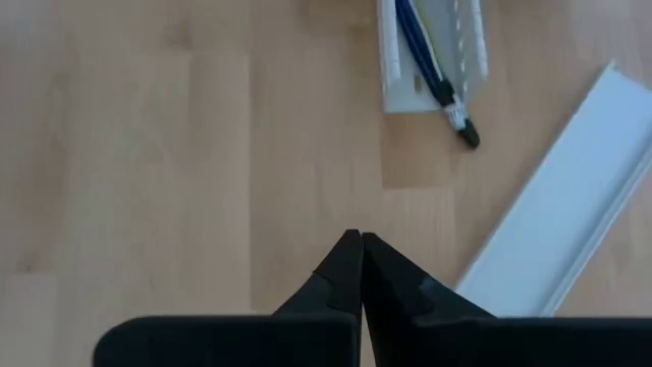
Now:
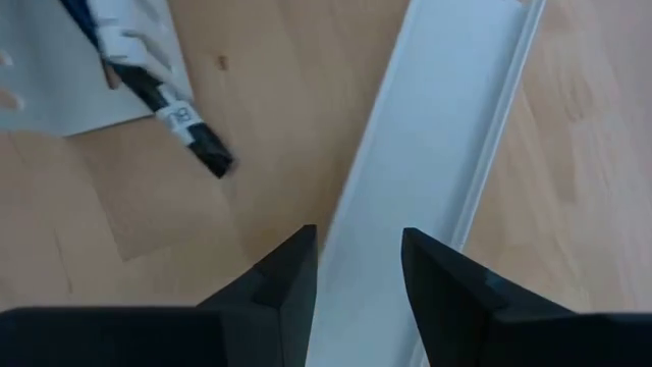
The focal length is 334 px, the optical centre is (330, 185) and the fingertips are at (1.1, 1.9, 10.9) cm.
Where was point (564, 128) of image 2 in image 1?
out of view
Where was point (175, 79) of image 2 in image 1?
[464, 92]
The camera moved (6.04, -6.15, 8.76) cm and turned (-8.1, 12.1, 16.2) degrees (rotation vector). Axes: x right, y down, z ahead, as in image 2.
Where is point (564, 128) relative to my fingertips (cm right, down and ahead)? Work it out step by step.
Match in image 1: out of view, so can't triangulate
Depth by eye: about 14.3 cm
Right of the camera: about 10.2 cm
Down from the camera: about -2.5 cm
Offset = (right, down, depth) - fingertips = (10.2, -2.5, 14.3) - (1.1, 1.9, 10.9) = (9.1, -4.4, 3.4) cm
Would the fingertips close on that exact spot? no
